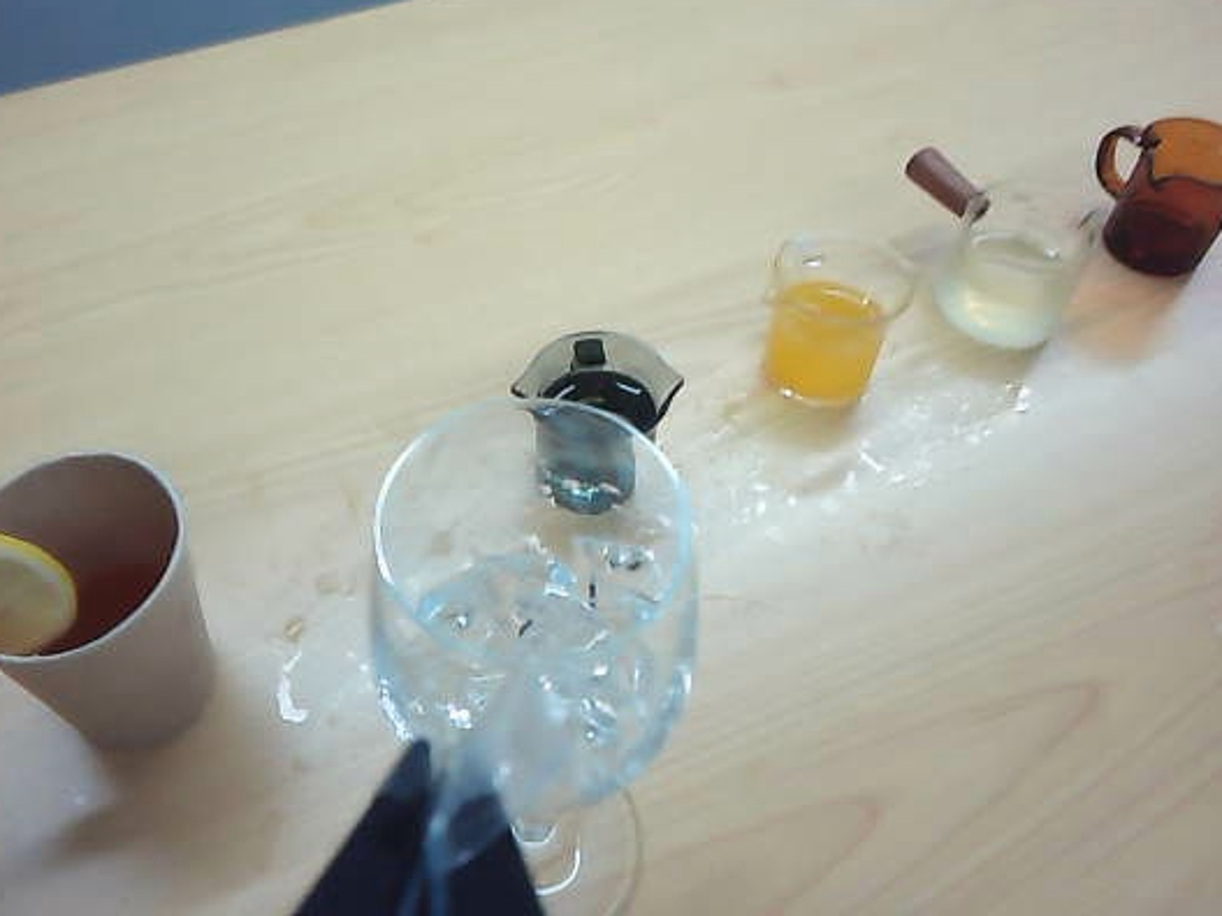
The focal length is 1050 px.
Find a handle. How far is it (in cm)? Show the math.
Position in the image: (928, 168)
Edges: (915, 156), (967, 205)
Size in pixels = √((967 − 915)² + (205 − 156)²) = 71 px
Actual size ≈ 3.8 cm
Distance = focal length × actual size / size in pixels = 1050 × 3.8 / 71 = 56.2 cm
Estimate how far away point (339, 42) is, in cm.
69.1
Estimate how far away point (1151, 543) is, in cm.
44.4
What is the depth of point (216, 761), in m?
0.383
